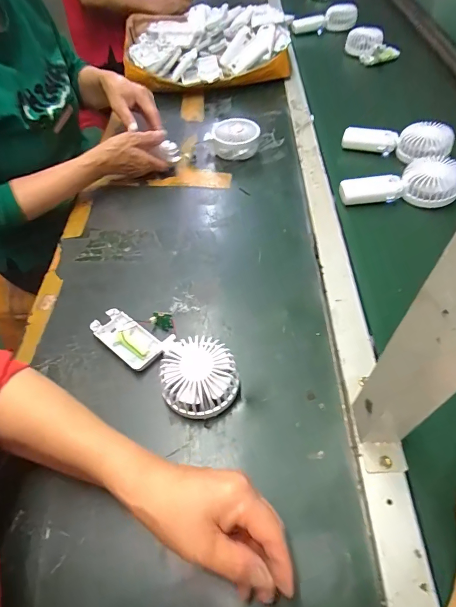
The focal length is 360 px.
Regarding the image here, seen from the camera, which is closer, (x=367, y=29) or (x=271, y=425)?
(x=271, y=425)

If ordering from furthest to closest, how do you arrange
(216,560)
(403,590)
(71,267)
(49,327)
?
(71,267)
(49,327)
(403,590)
(216,560)

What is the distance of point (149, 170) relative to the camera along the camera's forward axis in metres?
0.656

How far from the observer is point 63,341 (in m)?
0.462

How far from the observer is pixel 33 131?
58.2cm

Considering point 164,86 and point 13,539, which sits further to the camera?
point 164,86

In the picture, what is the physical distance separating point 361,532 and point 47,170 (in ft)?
2.106

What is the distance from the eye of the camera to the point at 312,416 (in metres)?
0.393

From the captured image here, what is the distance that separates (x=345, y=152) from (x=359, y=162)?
34 mm

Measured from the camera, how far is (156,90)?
0.851 m

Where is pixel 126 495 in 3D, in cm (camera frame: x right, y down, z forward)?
(-7.8, 14.7, 27.7)

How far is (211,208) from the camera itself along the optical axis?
615mm

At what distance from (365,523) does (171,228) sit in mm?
465

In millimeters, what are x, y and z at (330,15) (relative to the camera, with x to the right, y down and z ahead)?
(279, -788, 1012)

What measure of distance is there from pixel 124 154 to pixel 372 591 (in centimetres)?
64.6

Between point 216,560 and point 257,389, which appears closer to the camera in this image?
point 216,560

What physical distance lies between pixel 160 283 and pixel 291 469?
0.971 feet

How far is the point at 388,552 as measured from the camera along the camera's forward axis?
1.035 ft

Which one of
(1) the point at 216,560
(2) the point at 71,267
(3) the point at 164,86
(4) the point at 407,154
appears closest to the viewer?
(1) the point at 216,560

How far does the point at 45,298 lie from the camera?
1.656 ft

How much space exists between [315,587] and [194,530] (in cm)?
12.9

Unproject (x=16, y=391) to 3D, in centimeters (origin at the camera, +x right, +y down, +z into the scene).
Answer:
(-18.7, 7.8, 31.9)

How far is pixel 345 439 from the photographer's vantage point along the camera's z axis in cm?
37.6
